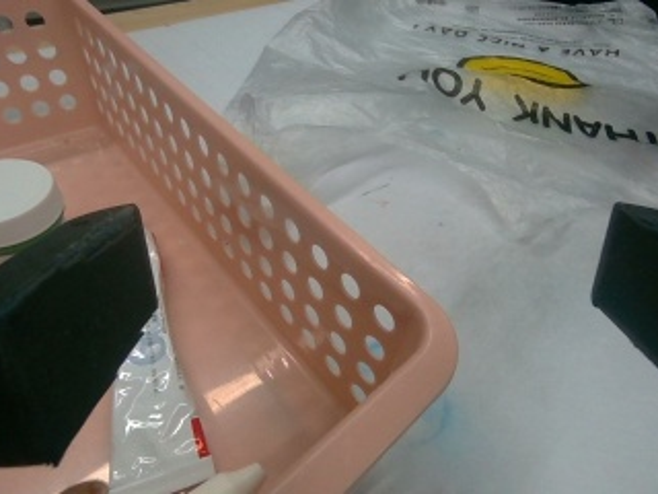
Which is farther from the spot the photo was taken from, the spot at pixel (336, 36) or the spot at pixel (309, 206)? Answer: The spot at pixel (336, 36).
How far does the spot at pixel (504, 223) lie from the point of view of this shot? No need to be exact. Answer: Approx. 27 cm.
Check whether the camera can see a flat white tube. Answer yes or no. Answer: Yes.
